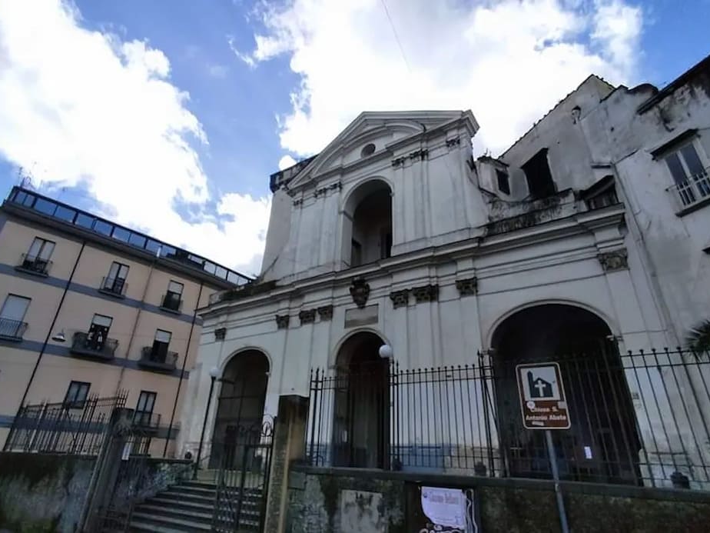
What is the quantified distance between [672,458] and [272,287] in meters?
12.8

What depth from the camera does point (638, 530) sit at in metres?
4.07

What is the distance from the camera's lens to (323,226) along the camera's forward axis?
15453 mm

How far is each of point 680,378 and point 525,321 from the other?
13.7 feet

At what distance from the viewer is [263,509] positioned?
6459 mm

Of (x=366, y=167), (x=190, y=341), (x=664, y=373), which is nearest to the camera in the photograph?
(x=664, y=373)

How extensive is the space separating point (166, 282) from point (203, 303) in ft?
9.32

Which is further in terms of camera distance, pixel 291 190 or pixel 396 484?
pixel 291 190

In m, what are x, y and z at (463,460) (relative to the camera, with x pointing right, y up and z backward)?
(2.58, -4.60, -9.09)

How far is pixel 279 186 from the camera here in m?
20.9

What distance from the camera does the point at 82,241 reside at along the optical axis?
21636 mm

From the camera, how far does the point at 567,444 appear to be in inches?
368

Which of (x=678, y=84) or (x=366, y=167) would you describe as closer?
(x=678, y=84)

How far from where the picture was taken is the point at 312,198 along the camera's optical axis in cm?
1677

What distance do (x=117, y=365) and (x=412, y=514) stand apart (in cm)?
2144

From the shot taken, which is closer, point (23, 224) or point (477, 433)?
point (477, 433)

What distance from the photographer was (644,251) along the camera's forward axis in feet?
28.6

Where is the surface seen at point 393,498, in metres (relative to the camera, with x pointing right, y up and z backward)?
(0.55, -3.35, -5.51)

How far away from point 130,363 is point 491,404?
20.7 metres

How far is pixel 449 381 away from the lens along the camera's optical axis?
9.92 meters

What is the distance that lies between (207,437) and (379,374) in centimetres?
934

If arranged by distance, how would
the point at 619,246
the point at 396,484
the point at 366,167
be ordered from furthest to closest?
the point at 366,167 > the point at 619,246 > the point at 396,484

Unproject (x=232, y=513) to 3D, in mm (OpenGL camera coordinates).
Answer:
(-2416, -4856, -7468)
